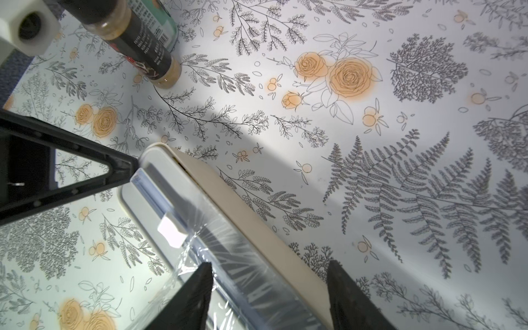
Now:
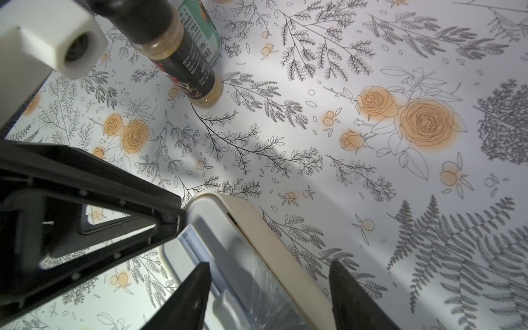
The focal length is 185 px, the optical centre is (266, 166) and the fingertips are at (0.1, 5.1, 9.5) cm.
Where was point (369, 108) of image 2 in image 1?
[305, 71]
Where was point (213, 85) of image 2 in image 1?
[170, 66]
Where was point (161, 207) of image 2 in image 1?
[113, 153]
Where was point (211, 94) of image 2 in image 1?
[169, 74]
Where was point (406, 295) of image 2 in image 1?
[338, 220]
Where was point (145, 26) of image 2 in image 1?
[93, 8]
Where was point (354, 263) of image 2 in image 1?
[296, 201]
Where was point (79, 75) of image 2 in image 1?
[35, 52]
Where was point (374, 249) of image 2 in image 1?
[312, 187]
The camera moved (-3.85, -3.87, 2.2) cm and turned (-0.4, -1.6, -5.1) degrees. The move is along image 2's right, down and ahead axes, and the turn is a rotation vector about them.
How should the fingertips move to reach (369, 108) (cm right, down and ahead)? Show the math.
Match in image 1: (305, 71)
Lens distortion: small
Without the rotation = (305, 71) rotated by (0.4, 1.6, 5.1) degrees = (319, 73)
Disparity in x = 319 - 369 = -50 px
Pixels from centre = 319 - 266 = 53 px
Depth = (focal length * move right - pixels from centre * move ahead) / disparity = (185 * (-3.85) - 53 * 2.2) / (-50) = (-712.25 - 116.6) / (-50) = -828.85 / (-50) = 16.6 cm
Right of the camera ~ 9.2 cm
Down from the camera ~ -4.8 cm
From the fingertips = (right, down, depth) - fingertips = (9.2, -4.8, 16.6) - (0.1, 5.1, 9.5) = (9.1, -9.9, 7.1) cm
Would closing now pinch that exact spot? no
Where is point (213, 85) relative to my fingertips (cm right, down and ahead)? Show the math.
Match in image 1: (170, 66)
Lens distortion: small
Without the rotation = (170, 66) rotated by (0.4, 1.6, 5.1) degrees = (185, 58)
Disparity in x = 185 - 213 = -28 px
Pixels from centre = 185 - 266 = -81 px
Depth = (focal length * move right - pixels from centre * move ahead) / disparity = (185 * (-3.85) - (-81) * 2.2) / (-28) = (-712.25 - (-178.2)) / (-28) = -534.05 / (-28) = 19.1 cm
Right of the camera ~ -5.5 cm
Down from the camera ~ -7.8 cm
From the fingertips = (right, down, depth) - fingertips = (-5.5, -7.8, 19.1) - (0.1, 5.1, 9.5) = (-5.6, -12.9, 9.6) cm
Would closing now pinch that exact spot? no
